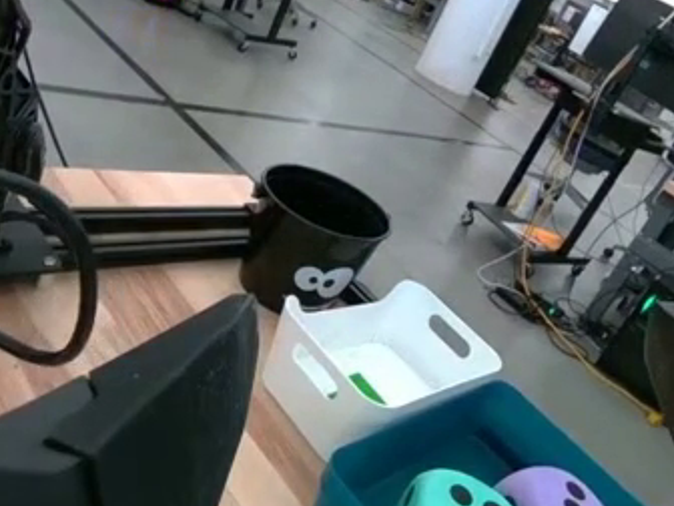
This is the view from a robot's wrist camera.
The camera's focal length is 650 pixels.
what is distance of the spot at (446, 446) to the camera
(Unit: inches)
It's roughly 24.0 inches from the lens.
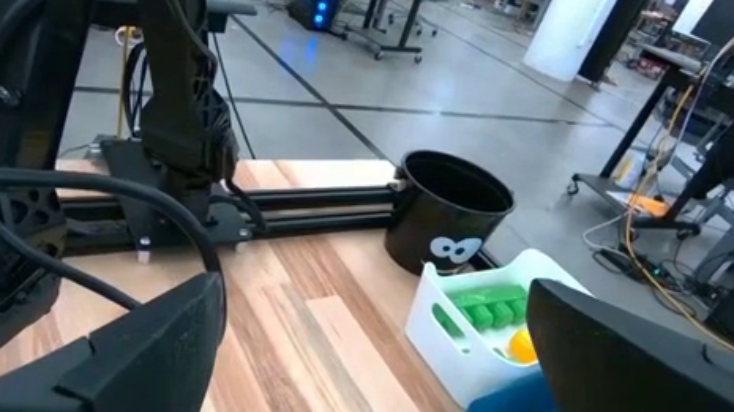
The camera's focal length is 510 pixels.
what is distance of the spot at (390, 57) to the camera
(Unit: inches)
It's roughly 204.5 inches from the lens.
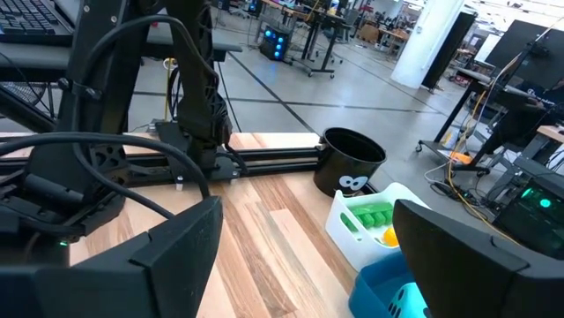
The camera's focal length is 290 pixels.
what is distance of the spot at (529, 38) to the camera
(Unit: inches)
It's roughly 101.6 inches from the lens.
